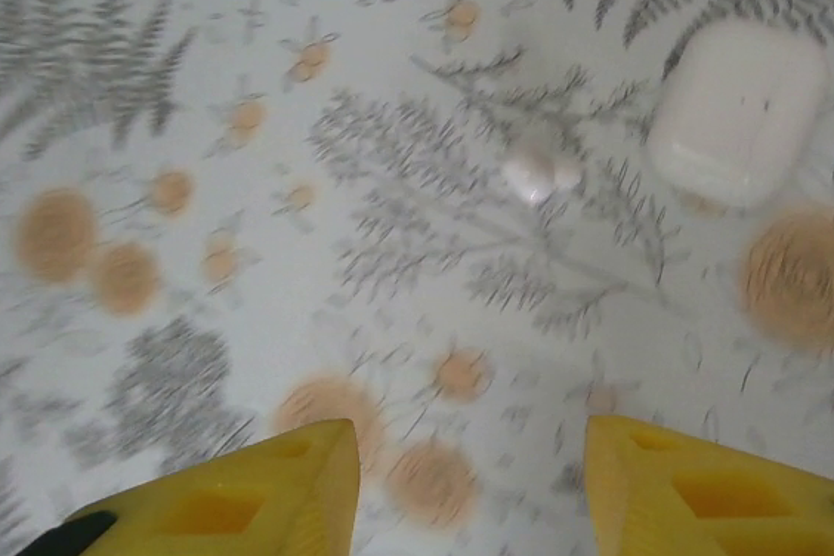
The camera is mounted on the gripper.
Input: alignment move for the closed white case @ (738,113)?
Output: Right: 0.084 meters / up: 0.029 meters.
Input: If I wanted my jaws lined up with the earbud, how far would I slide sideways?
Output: Right: 0.027 meters.
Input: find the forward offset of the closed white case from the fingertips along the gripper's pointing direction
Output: Approximately 0.104 meters.
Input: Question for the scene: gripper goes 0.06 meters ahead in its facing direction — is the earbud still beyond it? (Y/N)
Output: Y.
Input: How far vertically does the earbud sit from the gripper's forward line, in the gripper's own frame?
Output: Up: 0.002 meters.
